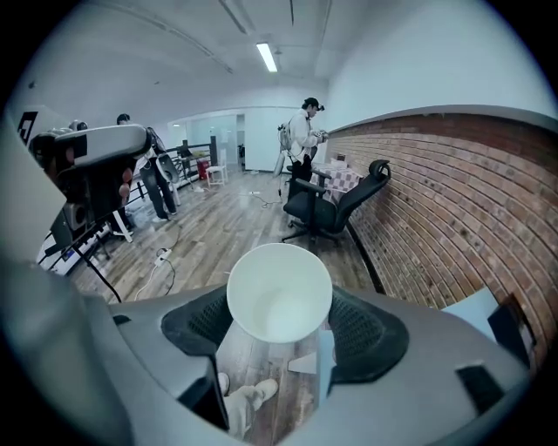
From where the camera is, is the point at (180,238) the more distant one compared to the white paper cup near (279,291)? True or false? true
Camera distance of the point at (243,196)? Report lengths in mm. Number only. 2522
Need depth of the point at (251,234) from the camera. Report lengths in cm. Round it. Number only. 156
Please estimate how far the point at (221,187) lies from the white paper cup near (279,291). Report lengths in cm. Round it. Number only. 324
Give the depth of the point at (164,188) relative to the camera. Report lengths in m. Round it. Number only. 1.55
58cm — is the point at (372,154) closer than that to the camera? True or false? false
